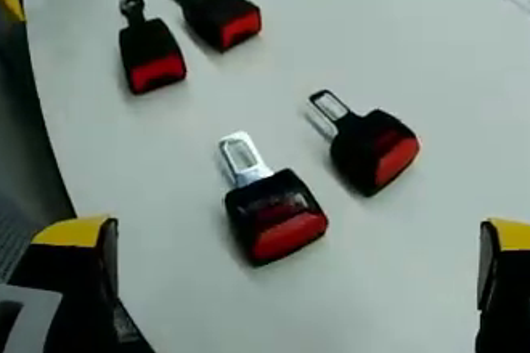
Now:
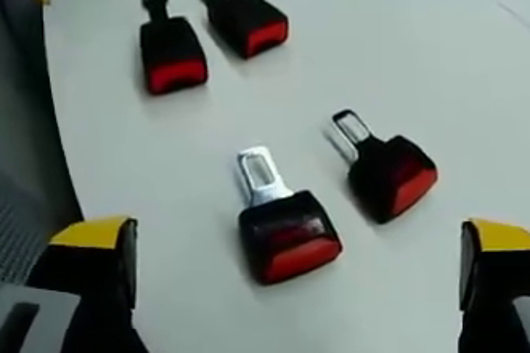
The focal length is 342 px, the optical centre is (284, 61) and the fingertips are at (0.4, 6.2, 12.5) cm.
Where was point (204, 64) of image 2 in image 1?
[182, 61]
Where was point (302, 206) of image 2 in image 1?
[284, 183]
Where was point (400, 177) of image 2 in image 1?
[381, 149]
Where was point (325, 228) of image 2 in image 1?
[308, 203]
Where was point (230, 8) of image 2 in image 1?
[204, 6]
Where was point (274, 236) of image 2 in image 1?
[259, 215]
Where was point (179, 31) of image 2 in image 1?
[156, 32]
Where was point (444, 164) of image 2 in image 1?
[425, 134]
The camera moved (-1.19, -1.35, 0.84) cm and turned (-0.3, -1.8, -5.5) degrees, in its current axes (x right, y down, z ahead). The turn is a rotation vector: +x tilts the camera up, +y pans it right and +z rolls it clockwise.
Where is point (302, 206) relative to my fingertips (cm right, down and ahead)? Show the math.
Same point in image 1: (284, 183)
Lens distortion: too large to triangulate
Depth by eye: about 19.0 cm
Right of the camera: about 1.1 cm
Down from the camera: about 8.6 cm
Offset = (right, down, depth) - fingertips = (1.1, 8.6, 19.0) - (0.4, 6.2, 12.5) = (0.7, 2.4, 6.5) cm
If I closed now, would that point be between the fingertips? no
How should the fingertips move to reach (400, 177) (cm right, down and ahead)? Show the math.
Same point in image 1: (381, 149)
Lens distortion: too large to triangulate
Depth by eye: about 20.5 cm
Right of the camera: about 7.6 cm
Down from the camera: about 7.6 cm
Offset = (right, down, depth) - fingertips = (7.6, 7.6, 20.5) - (0.4, 6.2, 12.5) = (7.2, 1.4, 8.0) cm
If I closed now, would that point be between the fingertips? no
